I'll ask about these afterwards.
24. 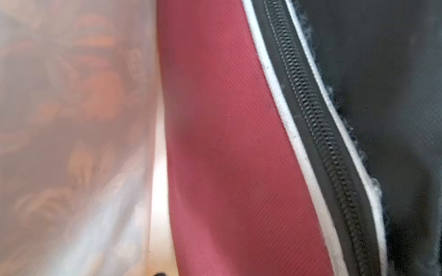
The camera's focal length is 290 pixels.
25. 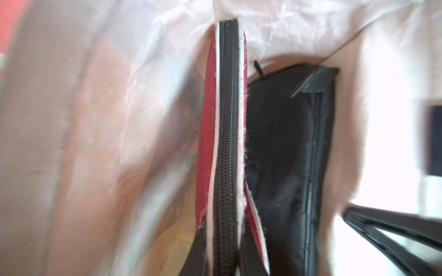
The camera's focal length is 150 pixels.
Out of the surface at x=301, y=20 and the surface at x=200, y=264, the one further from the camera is the surface at x=301, y=20.
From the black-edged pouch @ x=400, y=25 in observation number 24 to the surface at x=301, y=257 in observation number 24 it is 0.072 m.
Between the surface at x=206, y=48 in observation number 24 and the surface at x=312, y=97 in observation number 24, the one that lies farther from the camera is the surface at x=206, y=48 in observation number 24.
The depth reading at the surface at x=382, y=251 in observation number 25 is 0.110 m.
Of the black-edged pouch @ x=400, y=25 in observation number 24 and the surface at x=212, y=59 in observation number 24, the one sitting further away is the surface at x=212, y=59 in observation number 24.
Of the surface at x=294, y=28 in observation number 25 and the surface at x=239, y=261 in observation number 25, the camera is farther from the surface at x=294, y=28 in observation number 25.
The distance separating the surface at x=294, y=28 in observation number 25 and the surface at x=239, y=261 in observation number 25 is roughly 0.150 m.
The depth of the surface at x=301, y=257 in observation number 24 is 0.089 m.
